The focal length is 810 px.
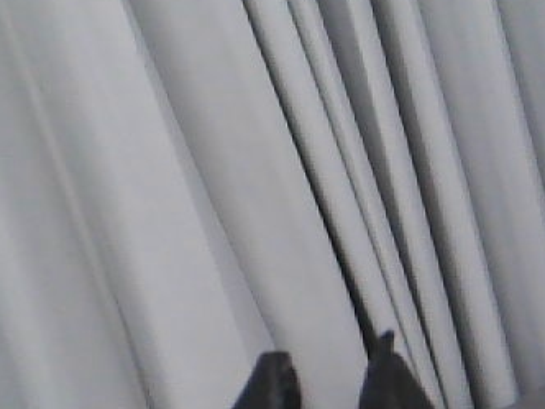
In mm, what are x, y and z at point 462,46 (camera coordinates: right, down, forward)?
(211, -175, 884)

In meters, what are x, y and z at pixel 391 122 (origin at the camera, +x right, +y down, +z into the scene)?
(0.125, -0.086, 0.839)

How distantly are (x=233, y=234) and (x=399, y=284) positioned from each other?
19.0cm

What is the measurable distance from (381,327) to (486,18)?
14.24 inches

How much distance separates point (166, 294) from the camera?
747 mm

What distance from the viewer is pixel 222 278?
75.1 centimetres

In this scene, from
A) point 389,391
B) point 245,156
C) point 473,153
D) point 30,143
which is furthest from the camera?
point 473,153

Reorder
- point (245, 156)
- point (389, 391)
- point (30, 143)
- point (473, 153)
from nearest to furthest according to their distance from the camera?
point (389, 391), point (30, 143), point (245, 156), point (473, 153)

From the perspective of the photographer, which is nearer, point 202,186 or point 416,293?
point 202,186

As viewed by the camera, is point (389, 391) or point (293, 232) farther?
point (293, 232)

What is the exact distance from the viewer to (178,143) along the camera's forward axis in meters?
0.744

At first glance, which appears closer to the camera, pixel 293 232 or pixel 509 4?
pixel 293 232

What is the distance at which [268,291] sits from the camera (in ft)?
2.644

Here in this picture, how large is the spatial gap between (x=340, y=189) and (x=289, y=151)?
0.065 metres

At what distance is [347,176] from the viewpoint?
2.720ft

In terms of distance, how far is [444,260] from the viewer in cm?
88.2

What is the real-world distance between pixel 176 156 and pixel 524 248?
0.425 meters

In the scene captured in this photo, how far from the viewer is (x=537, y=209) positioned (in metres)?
0.916

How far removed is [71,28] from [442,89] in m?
0.396

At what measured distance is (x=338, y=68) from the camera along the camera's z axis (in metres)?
0.839

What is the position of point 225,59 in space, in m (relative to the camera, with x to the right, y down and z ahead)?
(-0.046, -0.141, 0.792)

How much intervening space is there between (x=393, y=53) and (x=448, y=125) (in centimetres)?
10.0

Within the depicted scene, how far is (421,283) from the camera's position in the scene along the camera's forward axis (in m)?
0.858
